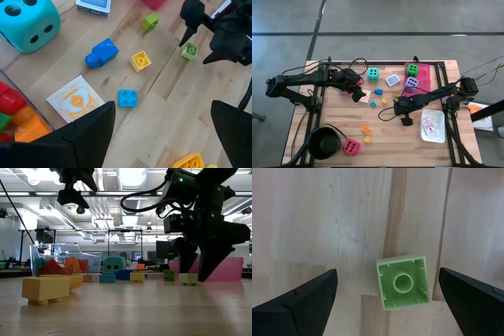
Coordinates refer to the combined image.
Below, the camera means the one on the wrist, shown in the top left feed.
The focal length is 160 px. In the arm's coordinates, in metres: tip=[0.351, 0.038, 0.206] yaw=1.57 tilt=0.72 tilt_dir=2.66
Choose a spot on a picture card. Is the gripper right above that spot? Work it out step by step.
Picture card: at (75, 99)
Spot straight below the gripper: (111, 119)
Gap right in the image: about -0.064 m
Gap up in the image: about 0.029 m
Image right, in the arm's axes = (cos(yaw), sin(yaw)) = (cos(1.57), sin(1.57)) = (0.001, 1.000)
Image up, in the arm's axes = (-sin(yaw), cos(yaw)) = (-1.000, 0.001)
Move = gap right * image right + gap up * image up = -0.064 * (0.001, 1.000) + 0.029 * (-1.000, 0.001) = (-0.029, -0.064) m
Target = tip + move = (0.351, 0.038) + (-0.029, -0.064) = (0.322, -0.026) m
Distance to move = sqrt((-0.029)^2 + (-0.064)^2) = 0.070 m
Lined up (within 0.02 m)? 0.070 >= 0.02, so no
